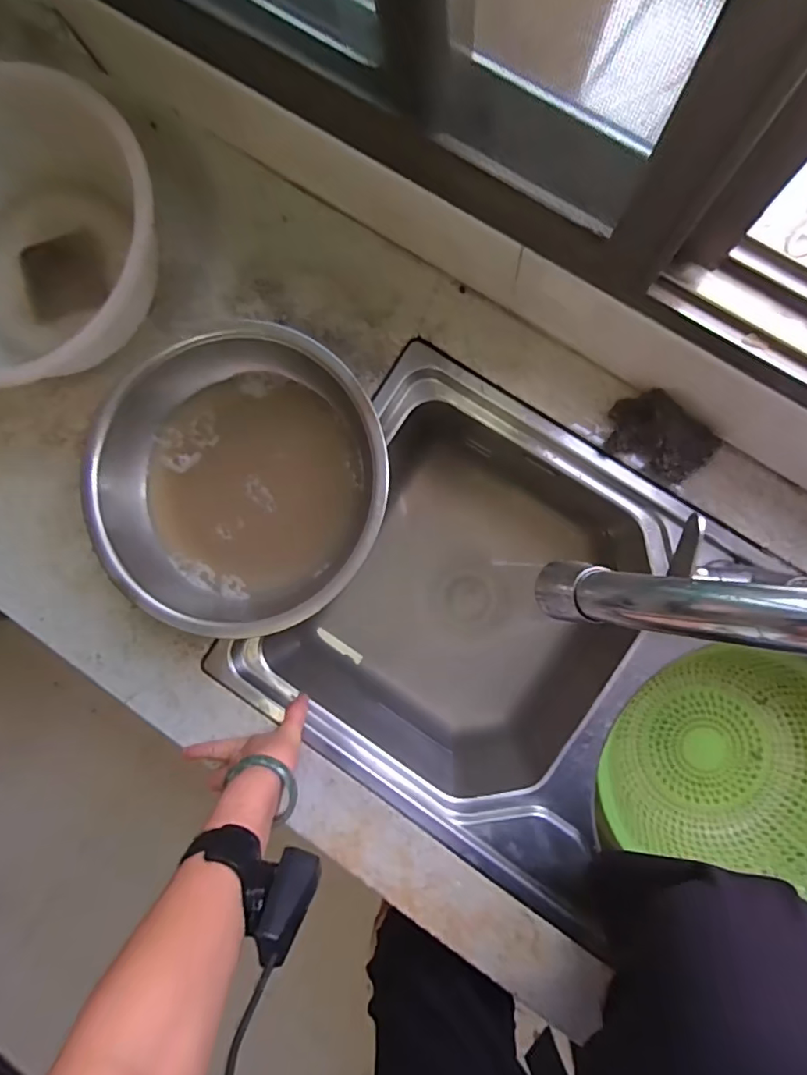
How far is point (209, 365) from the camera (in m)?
0.498
